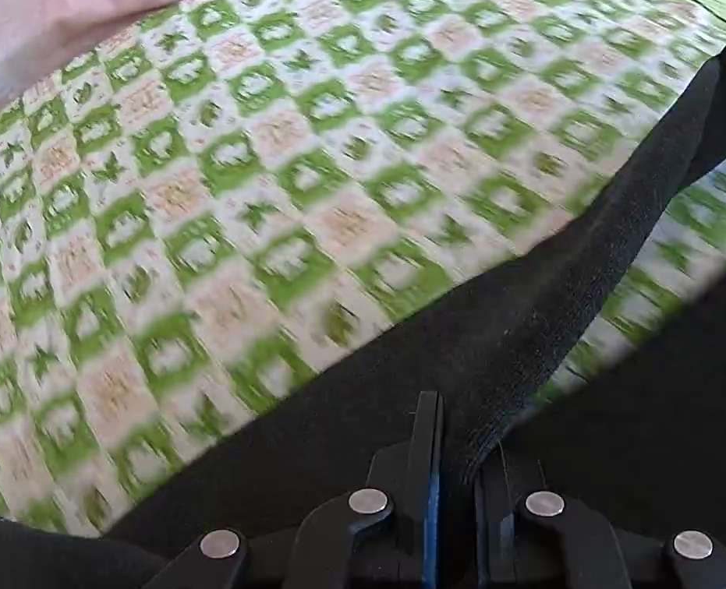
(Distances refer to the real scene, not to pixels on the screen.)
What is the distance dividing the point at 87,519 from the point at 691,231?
362 millimetres

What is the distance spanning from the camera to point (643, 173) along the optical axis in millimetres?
186

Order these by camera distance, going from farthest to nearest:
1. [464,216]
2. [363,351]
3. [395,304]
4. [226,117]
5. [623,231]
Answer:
[226,117] → [464,216] → [395,304] → [363,351] → [623,231]

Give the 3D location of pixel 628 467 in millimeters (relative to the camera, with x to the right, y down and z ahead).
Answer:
(110, 76, 172)

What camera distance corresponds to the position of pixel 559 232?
0.244m

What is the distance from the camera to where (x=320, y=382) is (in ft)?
0.698

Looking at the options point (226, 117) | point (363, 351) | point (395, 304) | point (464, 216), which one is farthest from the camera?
point (226, 117)

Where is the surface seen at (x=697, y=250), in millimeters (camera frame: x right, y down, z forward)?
(183, -24, 218)

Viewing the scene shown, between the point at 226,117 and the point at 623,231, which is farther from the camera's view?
the point at 226,117

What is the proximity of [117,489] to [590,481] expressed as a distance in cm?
22.1

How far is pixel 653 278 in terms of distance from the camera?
0.715 ft

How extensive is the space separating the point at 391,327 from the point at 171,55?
0.946ft

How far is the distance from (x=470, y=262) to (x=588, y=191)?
0.089 meters

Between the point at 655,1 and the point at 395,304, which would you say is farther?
the point at 655,1

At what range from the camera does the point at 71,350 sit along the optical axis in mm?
243

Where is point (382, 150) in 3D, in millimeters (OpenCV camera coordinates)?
(11, -94, 305)

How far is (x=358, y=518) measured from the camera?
0.233ft

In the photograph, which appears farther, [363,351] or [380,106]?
[380,106]

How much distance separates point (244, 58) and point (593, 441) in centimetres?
34.9

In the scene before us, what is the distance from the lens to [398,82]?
1.094 ft

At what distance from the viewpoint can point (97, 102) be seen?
0.317 meters

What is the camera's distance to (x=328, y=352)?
0.229 meters

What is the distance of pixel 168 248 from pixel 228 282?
0.051 meters
